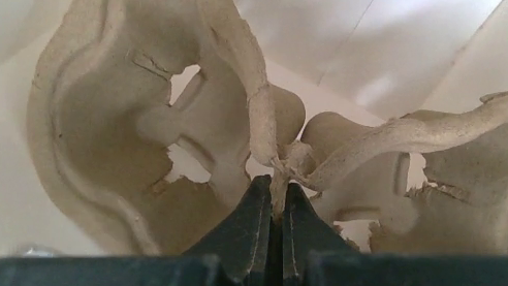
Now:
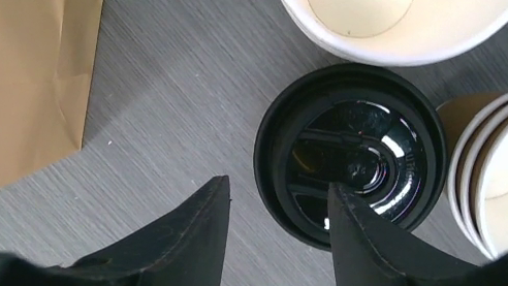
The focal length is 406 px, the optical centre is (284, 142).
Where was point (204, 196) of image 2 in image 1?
on the gripper
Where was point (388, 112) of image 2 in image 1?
out of view
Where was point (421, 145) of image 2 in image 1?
out of view
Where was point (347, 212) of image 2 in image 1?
on the gripper
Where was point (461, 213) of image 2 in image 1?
out of view
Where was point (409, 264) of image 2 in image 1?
on the gripper
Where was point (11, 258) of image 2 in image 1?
on the gripper
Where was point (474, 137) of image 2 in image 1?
out of view
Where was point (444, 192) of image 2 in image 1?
out of view
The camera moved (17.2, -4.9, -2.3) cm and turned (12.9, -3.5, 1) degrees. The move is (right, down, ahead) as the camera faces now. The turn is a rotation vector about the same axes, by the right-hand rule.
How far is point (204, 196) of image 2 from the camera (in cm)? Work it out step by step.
In image 1: it moves with the camera, so can't triangulate
Depth ~ 12.2 cm
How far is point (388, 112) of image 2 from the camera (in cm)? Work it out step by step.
In image 1: out of view, so can't triangulate
Depth ~ 17.0 cm
